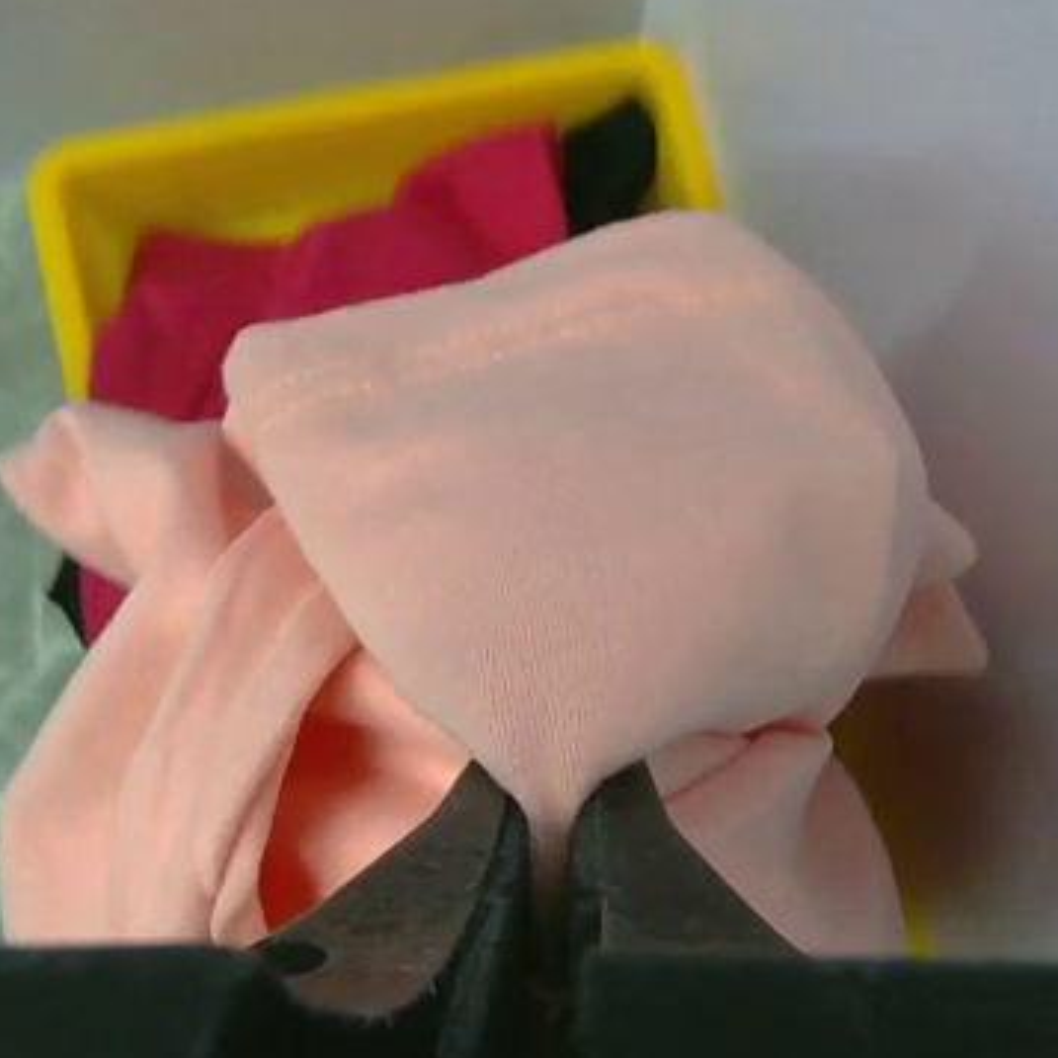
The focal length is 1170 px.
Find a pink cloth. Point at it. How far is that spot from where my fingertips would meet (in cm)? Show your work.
Where the fingertips would meet: at (565, 740), depth ~ 14.9 cm
Pink cloth: at (475, 208), depth ~ 42.7 cm
Forward = object depth - fingertip depth = 42.7 - 14.9 = 27.8 cm
Right of the fingertips ~ -4.3 cm
Down from the fingertips ~ -16.1 cm
Total distance = sqrt(forward**2 + right**2 + down**2) = sqrt(27.8**2 + (-4.3)**2 + (-16.1)**2) = 32.4 cm
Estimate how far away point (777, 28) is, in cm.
35.8
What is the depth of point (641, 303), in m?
0.165
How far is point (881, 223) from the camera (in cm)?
32.6
